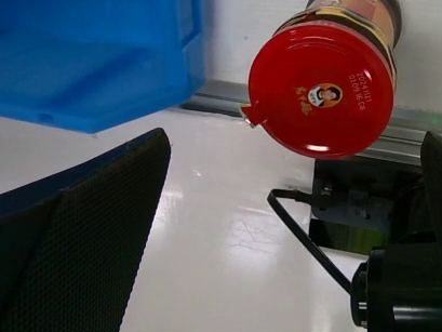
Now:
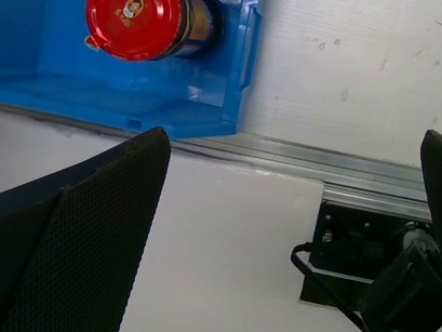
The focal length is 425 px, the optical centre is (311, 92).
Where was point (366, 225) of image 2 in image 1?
[371, 181]
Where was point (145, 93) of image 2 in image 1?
[94, 46]
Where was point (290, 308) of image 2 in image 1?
[299, 252]
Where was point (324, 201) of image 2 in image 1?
[319, 156]
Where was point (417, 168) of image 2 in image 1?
[433, 113]
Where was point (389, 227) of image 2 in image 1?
[398, 183]
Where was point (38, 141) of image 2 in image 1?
hidden
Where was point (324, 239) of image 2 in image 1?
[323, 193]
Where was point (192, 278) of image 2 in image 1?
[198, 223]
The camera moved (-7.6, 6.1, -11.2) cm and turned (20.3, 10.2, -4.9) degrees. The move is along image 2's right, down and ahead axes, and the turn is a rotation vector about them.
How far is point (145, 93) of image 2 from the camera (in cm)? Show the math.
Same point in image 1: (94, 46)
Lens distortion: small
Corrected for the turn = (94, 46) rotated by (-20.3, -10.2, 4.9) degrees = (-19, 178)
Shift in x = -19 − 145 = -164 px
Pixels from centre = -19 − 311 = -330 px
Depth = (focal length × move right − pixels from centre × move ahead) ÷ shift = (425 × (-7.6) − (-330) × (-11.2)) ÷ (-164) = (-3230 − 3696) ÷ (-164) = -6926 ÷ (-164) = 42.2 cm
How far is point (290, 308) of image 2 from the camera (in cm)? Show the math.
Same point in image 1: (299, 252)
Lens distortion: small
Corrected for the turn = (299, 252) rotated by (-20.3, -10.2, 4.9) degrees = (184, 463)
Shift in y = 463 − 308 = 155 px
Pixels from centre = 463 − 92 = 371 px
Depth = (focal length × move down − pixels from centre × move ahead) ÷ shift = (425 × 6.1 − 371 × (-11.2)) ÷ 155 = (2592.5 − (-4155.2)) ÷ 155 = 6747.7 ÷ 155 = 43.5 cm
